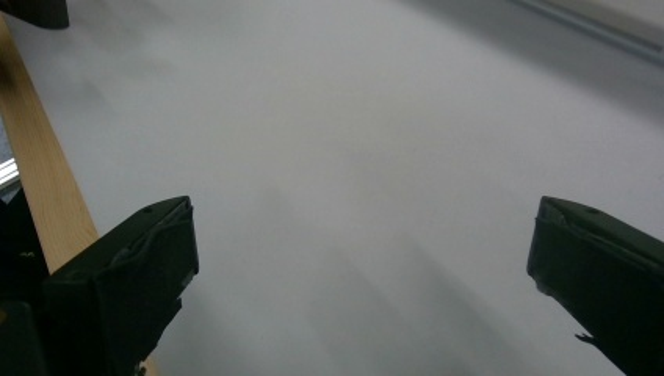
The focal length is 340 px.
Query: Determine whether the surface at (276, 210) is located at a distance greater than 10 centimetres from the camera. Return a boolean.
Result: True
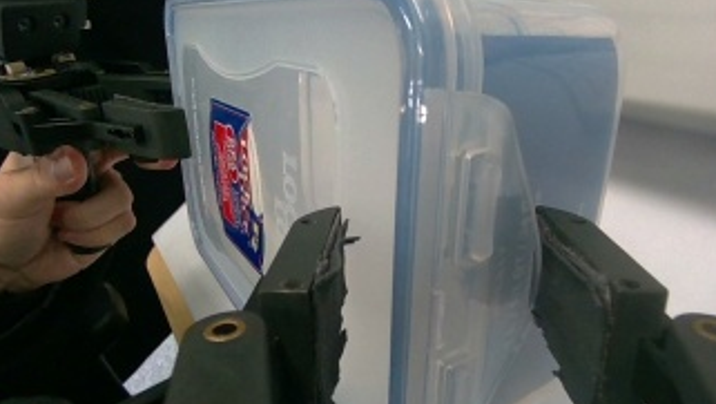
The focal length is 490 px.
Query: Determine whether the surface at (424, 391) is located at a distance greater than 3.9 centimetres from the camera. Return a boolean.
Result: True
